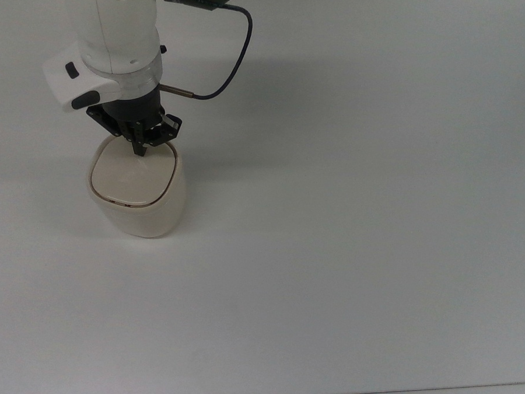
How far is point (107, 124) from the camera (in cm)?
70.9
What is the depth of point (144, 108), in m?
0.631
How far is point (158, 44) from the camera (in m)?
0.576
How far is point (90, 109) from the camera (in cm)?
69.2
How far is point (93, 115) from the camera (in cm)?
69.7
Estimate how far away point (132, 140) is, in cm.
73.5
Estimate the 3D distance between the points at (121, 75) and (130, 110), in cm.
7.6
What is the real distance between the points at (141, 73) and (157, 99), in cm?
8.4
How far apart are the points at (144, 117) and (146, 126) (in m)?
0.050
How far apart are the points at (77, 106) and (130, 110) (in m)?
0.069
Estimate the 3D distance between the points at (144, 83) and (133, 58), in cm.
4.2
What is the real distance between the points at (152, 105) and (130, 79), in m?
0.082
